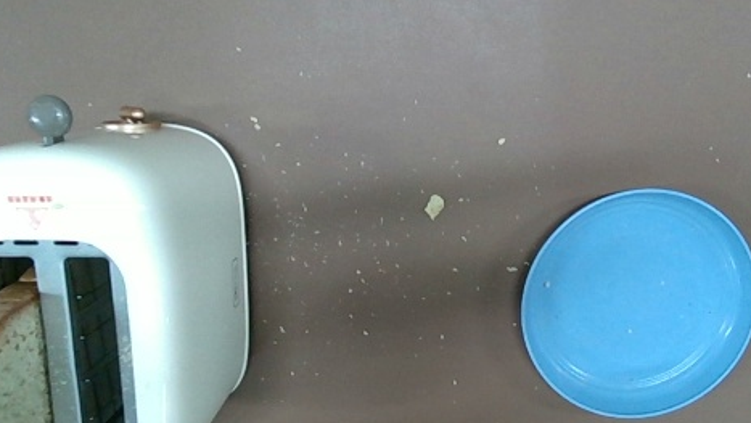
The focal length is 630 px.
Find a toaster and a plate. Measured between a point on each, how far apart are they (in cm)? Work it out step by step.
Toaster: pixel (124, 213), depth ≈ 34.1 cm
Plate: pixel (642, 288), depth ≈ 52.4 cm
Gap across the image ≈ 34.8 cm
Depth gap = 52.4 − 34.1 = 18.3 cm
Distance = √(gap across the image² + depth gap²) = √(34.8² + 18.3²) = 39.3 cm
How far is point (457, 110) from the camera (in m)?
0.494
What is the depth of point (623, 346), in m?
0.533
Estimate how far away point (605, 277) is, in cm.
52.1
